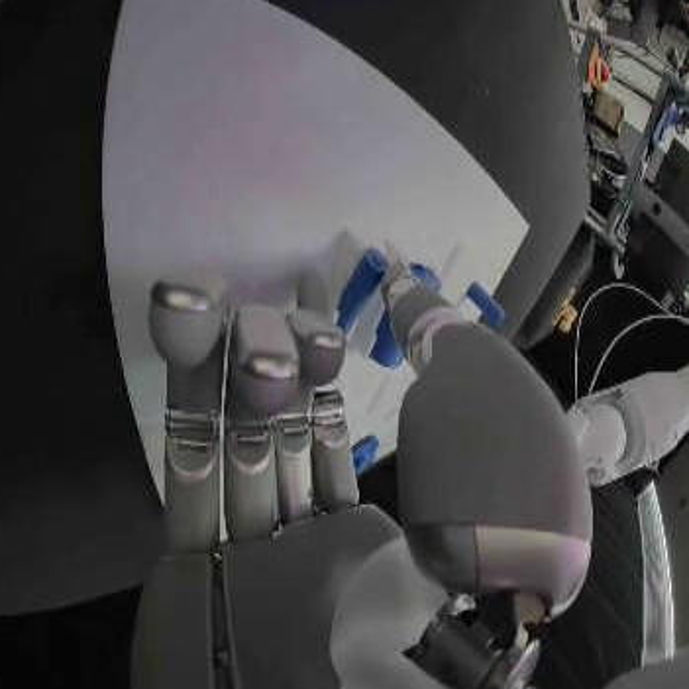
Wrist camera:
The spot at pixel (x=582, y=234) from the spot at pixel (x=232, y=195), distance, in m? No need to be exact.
1.49 m.

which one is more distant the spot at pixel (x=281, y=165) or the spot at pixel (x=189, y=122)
The spot at pixel (x=281, y=165).

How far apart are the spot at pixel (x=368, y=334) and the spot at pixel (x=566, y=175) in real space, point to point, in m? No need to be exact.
0.36 m.

